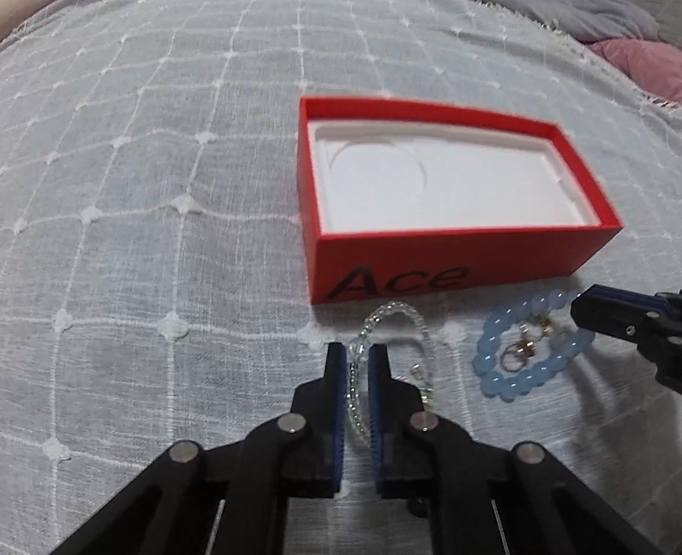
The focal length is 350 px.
which farther pixel [444, 5] or pixel [122, 465]:
pixel [444, 5]
proximity winner pixel [427, 52] vs pixel [433, 304]:
pixel [433, 304]
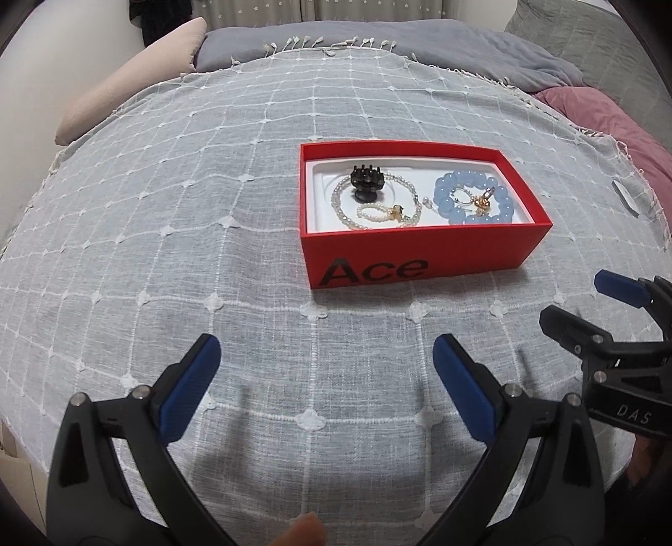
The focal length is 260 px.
which farther pixel [262, 141] or pixel [202, 287]:
pixel [262, 141]
proximity winner pixel [454, 228] vs pixel [242, 156]:
pixel [454, 228]
